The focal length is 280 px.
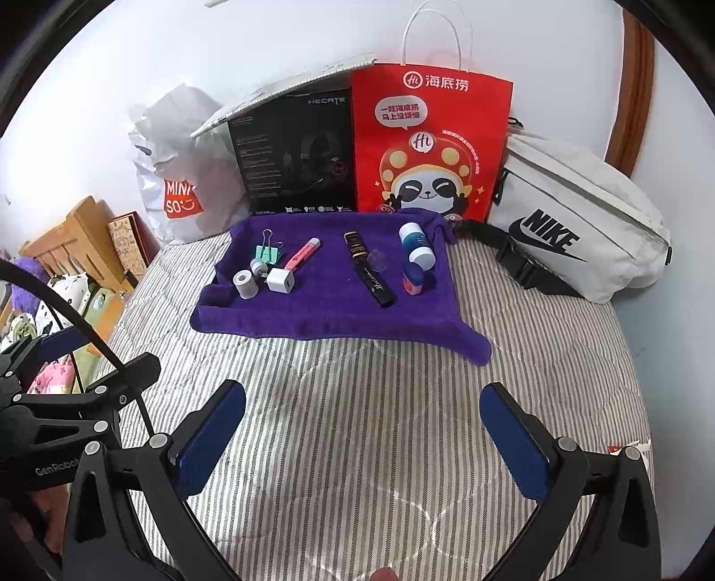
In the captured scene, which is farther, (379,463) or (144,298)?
(144,298)

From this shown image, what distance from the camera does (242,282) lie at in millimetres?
351

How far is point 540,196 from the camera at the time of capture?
13.02 inches

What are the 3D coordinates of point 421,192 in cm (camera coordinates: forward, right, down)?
(40.9, 9.3, -17.6)

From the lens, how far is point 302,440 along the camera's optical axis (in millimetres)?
253

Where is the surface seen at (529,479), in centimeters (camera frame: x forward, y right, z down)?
(6.1, 5.2, 5.5)

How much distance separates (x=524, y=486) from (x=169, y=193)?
568mm

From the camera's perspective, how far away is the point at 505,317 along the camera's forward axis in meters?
0.337

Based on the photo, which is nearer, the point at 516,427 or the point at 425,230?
the point at 516,427

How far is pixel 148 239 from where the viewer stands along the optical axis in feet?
2.248

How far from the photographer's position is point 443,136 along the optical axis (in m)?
0.337

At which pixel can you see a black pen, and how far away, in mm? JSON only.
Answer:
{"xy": [370, 271], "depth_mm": 378}

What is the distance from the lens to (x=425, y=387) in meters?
0.286

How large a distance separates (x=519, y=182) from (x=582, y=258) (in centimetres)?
15.4

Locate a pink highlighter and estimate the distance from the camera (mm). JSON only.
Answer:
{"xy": [303, 254], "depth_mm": 406}

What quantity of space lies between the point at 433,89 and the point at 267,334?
0.401 meters

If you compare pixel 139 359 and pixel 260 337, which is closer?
pixel 139 359

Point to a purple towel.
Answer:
(331, 313)

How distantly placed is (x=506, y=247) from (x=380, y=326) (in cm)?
24.2

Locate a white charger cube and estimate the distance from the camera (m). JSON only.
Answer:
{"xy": [280, 282], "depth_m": 0.355}

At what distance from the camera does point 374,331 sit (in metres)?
0.314

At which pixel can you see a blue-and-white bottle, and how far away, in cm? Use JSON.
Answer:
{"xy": [417, 245], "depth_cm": 37.5}

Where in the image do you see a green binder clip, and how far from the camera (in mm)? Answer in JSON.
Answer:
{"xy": [268, 253], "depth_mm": 404}
